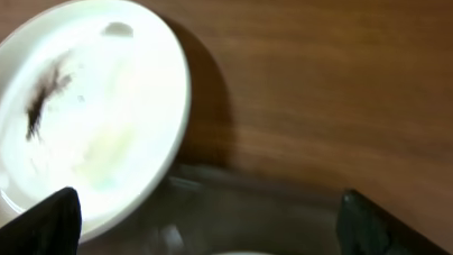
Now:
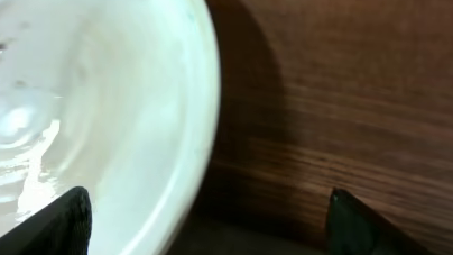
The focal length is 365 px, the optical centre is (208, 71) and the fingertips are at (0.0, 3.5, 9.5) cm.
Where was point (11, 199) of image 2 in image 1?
[80, 161]
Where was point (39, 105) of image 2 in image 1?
[92, 108]
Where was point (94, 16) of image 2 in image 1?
[122, 57]
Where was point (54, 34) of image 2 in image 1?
[99, 69]
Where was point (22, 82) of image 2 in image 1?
[82, 96]
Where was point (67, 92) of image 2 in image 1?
[108, 101]
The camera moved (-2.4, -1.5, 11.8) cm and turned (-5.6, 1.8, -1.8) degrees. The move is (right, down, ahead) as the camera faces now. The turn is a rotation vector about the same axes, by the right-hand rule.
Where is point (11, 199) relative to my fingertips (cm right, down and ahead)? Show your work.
In image 1: (80, 161)
Lens distortion: small
With the camera's turn undone = (80, 161) rotated by (5.6, -1.8, 1.8) degrees = (67, 121)
Disparity in y = 121 - 199 = -78 px
Pixels from centre = 121 - 71 = 50 px
Depth = (focal length * move down - pixels from centre * move ahead) / disparity = (365 * (-1.5) - 50 * 11.8) / (-78) = (-547.5 - 590) / (-78) = -1137.5 / (-78) = 14.6 cm
Right of the camera = (x - centre x) * depth / focal length = (11 - 208) * 14.6 / 365 = -7.9 cm
Down from the camera = (y - centre y) * depth / focal length = (199 - 71) * 14.6 / 365 = 5.1 cm
Offset = (right, down, depth) - fingertips = (-7.9, 5.1, 14.6) - (0.0, 3.5, 9.5) = (-7.9, 1.6, 5.1) cm
Between the fingers? no
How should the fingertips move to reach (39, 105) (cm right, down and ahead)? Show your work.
In image 1: (92, 108)
Lens distortion: small
With the camera's turn undone = (92, 108) rotated by (5.6, -1.8, 1.8) degrees = (79, 69)
Disparity in x = 79 - 39 = 40 px
Pixels from centre = 79 - 208 = -129 px
Depth = (focal length * move right - pixels from centre * move ahead) / disparity = (365 * (-2.4) - (-129) * 11.8) / 40 = (-876 - (-1522.2)) / 40 = 646.2 / 40 = 16.2 cm
Right of the camera = (x - centre x) * depth / focal length = (39 - 208) * 16.2 / 365 = -7.5 cm
Down from the camera = (y - centre y) * depth / focal length = (105 - 71) * 16.2 / 365 = 1.5 cm
Offset = (right, down, depth) - fingertips = (-7.5, 1.5, 16.2) - (0.0, 3.5, 9.5) = (-7.5, -2.0, 6.7) cm
Between the fingers? no
